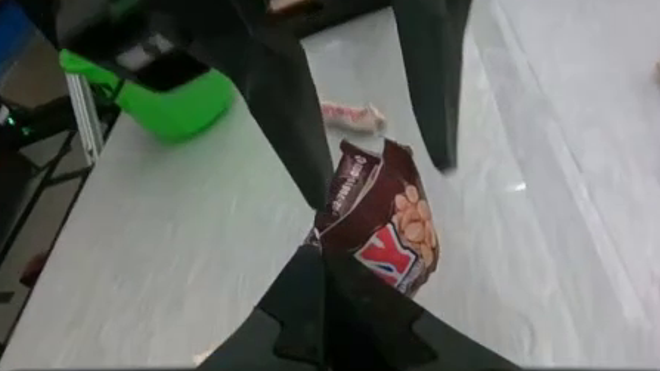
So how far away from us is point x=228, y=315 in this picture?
Approx. 345 mm.
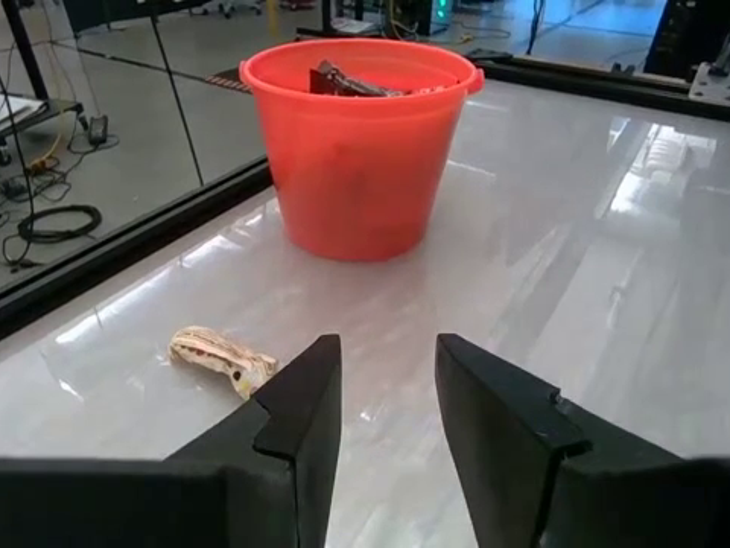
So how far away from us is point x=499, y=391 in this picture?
Approx. 77 mm.
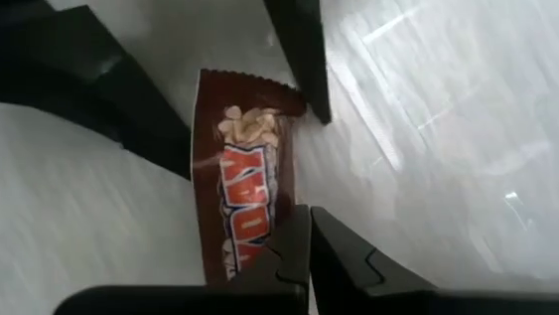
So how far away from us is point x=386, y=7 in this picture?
Approx. 115 mm.
